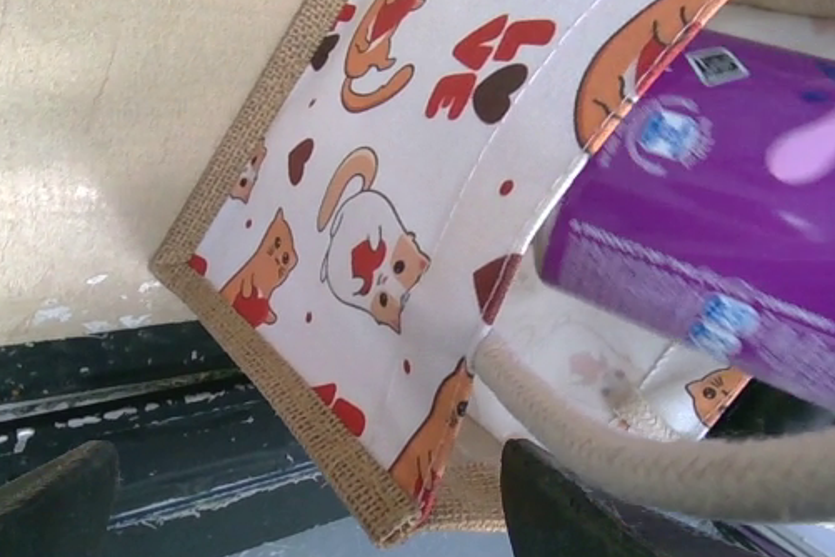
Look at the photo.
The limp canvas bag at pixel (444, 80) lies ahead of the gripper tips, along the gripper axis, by 3.3in.
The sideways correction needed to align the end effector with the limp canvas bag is 1.4in right.
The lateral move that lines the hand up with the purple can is 3.3in right.
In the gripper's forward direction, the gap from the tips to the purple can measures 0.9in.
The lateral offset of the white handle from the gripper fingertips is 2.2in right.
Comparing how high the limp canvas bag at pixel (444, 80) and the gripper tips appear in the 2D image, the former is higher.
